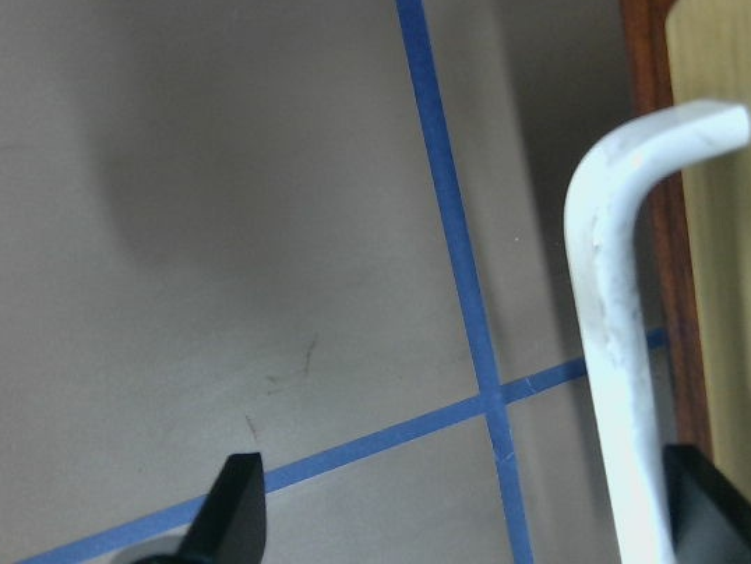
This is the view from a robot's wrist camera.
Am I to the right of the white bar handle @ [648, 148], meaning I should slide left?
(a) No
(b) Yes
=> a
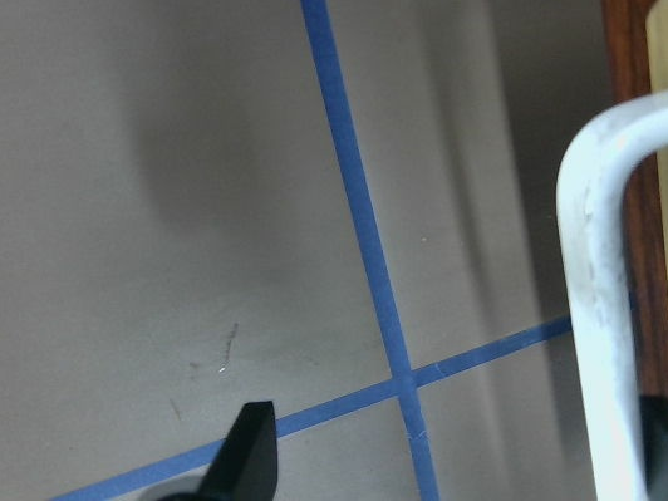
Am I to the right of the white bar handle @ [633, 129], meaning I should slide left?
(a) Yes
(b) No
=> b
